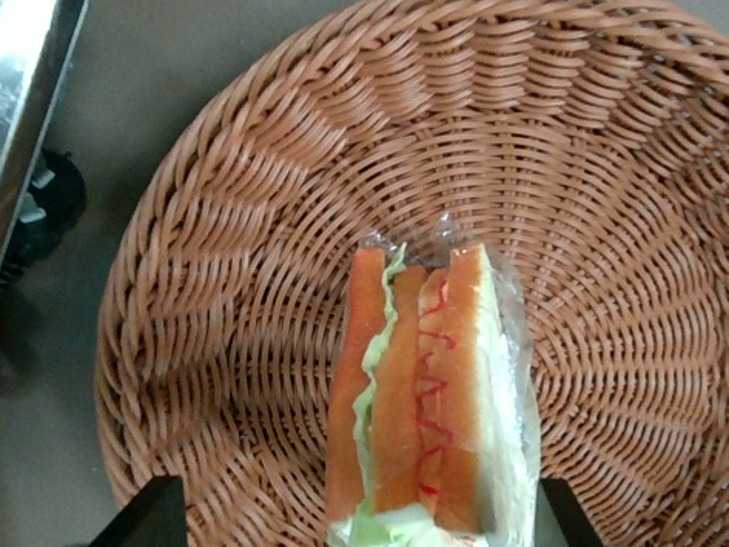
**In three-dimensional space, how far apart are the round reddish woven basket at (683, 228) and the spot at (3, 290)?**
11.3 inches

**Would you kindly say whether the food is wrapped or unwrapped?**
Wrapped in clear plastic

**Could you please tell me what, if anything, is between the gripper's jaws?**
A plastic-wrapped sandwich

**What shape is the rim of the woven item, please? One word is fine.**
Round

